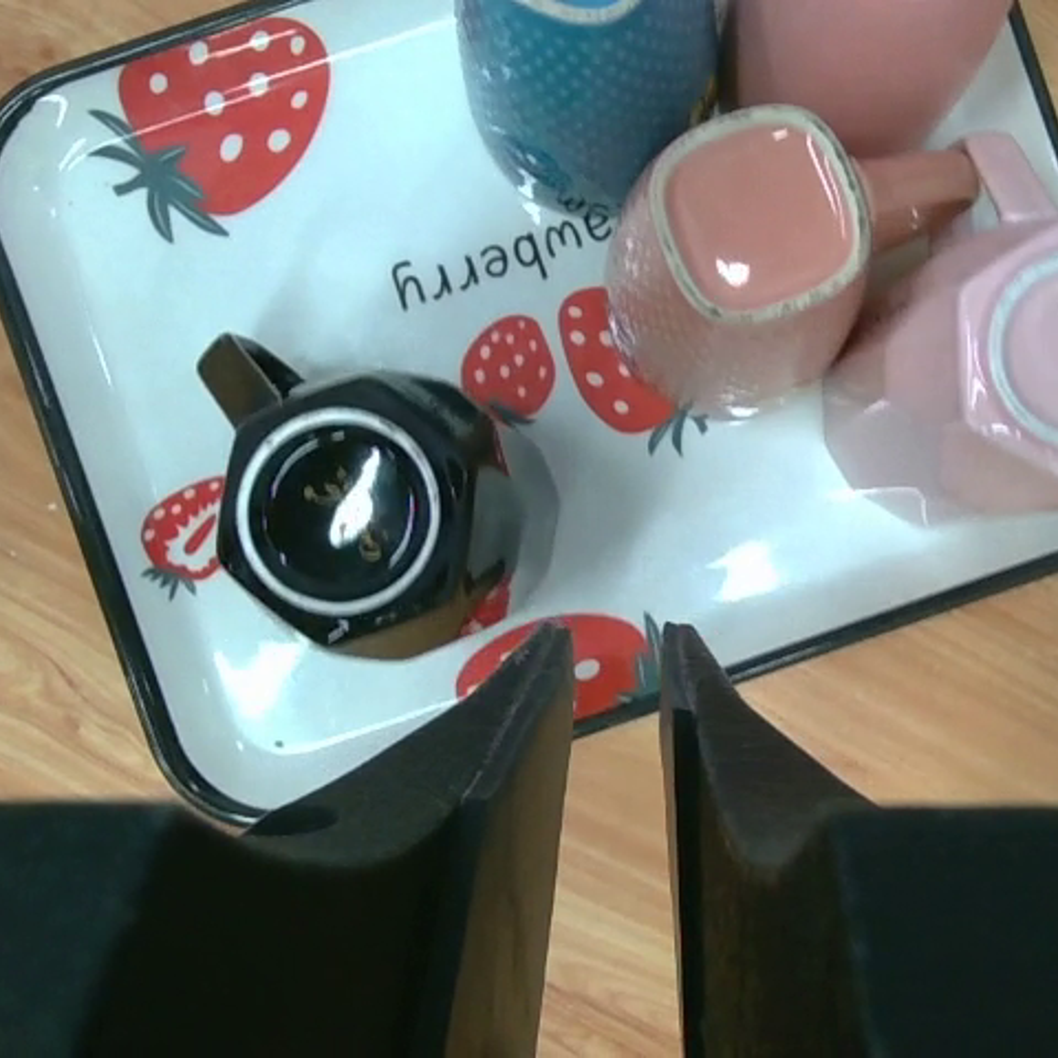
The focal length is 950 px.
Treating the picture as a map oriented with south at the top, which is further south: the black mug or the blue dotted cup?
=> the blue dotted cup
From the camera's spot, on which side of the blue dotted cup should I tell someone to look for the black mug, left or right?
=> left
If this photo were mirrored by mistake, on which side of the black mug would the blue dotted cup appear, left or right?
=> left
